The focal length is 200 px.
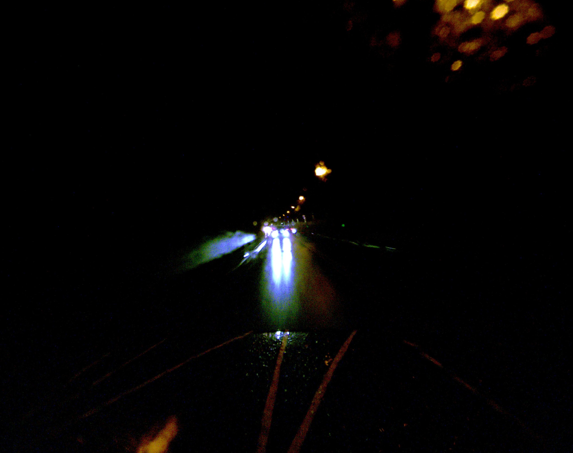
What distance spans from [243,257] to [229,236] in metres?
2.23

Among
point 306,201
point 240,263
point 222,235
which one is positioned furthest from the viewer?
point 306,201

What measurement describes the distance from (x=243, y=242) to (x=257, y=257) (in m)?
4.55

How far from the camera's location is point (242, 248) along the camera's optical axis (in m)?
14.3

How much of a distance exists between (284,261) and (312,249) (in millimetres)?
4580

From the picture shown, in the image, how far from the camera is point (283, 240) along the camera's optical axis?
28.3 meters

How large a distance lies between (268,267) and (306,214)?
39.8 m

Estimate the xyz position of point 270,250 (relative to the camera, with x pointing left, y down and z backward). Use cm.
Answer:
(125, 156, -1431)

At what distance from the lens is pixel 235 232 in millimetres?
13594

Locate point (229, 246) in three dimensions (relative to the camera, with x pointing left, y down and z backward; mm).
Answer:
(3364, 992, -11585)

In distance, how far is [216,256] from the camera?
31.0 ft

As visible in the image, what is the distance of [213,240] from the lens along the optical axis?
9.34m

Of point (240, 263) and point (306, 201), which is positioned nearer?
point (240, 263)

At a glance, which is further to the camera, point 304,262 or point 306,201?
point 306,201

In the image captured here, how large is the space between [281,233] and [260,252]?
48.7 ft

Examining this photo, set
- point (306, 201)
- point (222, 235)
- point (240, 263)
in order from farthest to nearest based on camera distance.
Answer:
point (306, 201)
point (222, 235)
point (240, 263)

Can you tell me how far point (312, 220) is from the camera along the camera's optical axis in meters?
43.3

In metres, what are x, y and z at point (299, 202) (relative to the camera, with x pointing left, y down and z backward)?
(-1.67, -3.70, -28.65)

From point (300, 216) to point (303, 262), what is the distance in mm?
46870

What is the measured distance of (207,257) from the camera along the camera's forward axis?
838 centimetres

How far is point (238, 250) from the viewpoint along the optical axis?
44.7ft

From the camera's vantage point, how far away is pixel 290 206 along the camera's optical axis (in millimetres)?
33010
